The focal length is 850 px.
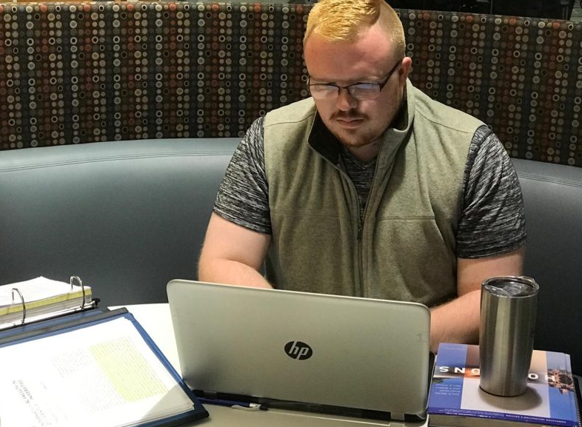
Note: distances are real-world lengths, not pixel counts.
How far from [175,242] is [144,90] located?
0.49m

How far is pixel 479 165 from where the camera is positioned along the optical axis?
1.70m

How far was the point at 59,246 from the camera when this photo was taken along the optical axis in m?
2.28

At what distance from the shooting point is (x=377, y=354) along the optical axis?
3.78ft

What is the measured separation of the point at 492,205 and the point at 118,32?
4.30ft

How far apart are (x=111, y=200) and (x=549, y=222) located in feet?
3.78

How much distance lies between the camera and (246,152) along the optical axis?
71.6 inches

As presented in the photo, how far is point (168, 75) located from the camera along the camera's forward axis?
2561 millimetres

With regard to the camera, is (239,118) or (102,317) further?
(239,118)

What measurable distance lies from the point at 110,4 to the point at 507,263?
142 cm

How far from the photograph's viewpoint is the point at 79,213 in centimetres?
229

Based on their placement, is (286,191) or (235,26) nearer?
(286,191)

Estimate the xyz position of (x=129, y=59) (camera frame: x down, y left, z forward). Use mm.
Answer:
(-456, 479, 2512)

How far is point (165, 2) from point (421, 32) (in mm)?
766

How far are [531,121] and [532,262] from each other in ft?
1.51

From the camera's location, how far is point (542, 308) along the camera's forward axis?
7.16ft

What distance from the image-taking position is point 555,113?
7.84 ft

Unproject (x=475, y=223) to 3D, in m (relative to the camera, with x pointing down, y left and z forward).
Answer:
(0.02, -0.36, 1.70)

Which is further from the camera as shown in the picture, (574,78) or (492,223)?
(574,78)

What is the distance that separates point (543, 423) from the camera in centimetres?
111

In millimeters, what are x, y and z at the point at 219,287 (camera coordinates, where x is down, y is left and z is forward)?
(102, 98, 1173)

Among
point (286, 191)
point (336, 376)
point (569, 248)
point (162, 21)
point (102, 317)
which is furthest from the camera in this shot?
point (162, 21)

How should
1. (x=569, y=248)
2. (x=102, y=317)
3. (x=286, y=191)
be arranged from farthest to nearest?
(x=569, y=248)
(x=286, y=191)
(x=102, y=317)
